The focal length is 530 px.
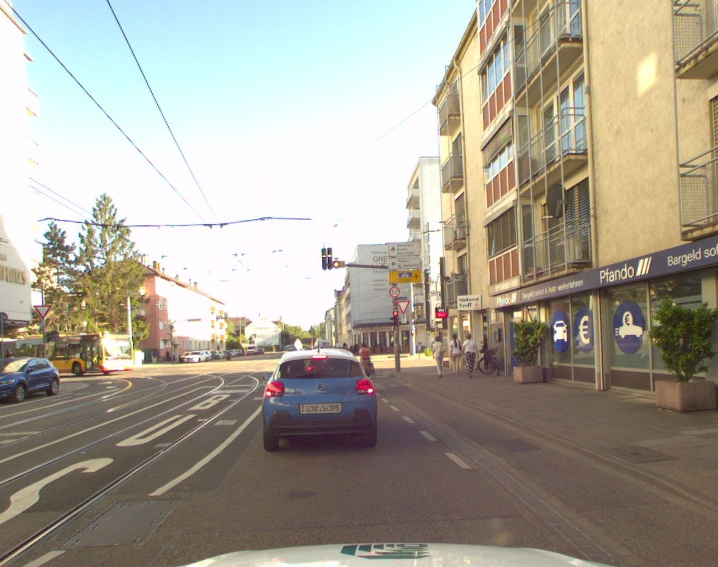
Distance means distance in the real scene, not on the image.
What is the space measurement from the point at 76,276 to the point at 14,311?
41.2 m

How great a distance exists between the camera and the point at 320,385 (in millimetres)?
7447

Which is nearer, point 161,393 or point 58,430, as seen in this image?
point 58,430

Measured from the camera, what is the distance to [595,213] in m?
13.0

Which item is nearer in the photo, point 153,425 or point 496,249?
point 153,425

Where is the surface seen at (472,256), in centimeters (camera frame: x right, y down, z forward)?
(501, -107, 2322)

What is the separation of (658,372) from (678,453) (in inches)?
205

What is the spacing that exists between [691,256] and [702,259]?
0.90 ft

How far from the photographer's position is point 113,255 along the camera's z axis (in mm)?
62443

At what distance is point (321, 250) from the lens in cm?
2764

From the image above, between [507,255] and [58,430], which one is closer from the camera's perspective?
[58,430]

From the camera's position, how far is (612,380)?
40.4 feet

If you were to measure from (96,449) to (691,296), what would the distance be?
35.1 ft

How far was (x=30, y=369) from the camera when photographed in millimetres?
19650

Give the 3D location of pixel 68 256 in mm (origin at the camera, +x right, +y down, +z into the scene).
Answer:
(-32973, -2677, 62437)

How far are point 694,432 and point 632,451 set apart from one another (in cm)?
152

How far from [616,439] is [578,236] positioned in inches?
314

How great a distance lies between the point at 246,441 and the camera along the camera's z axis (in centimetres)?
847

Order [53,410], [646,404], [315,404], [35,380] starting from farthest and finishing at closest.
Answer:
[35,380] → [53,410] → [646,404] → [315,404]

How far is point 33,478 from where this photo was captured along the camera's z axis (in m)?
6.30

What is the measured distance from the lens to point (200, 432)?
9.54 meters

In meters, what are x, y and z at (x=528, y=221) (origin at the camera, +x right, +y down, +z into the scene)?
(5.31, -1.82, 16.67)

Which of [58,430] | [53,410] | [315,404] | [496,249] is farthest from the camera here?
[496,249]
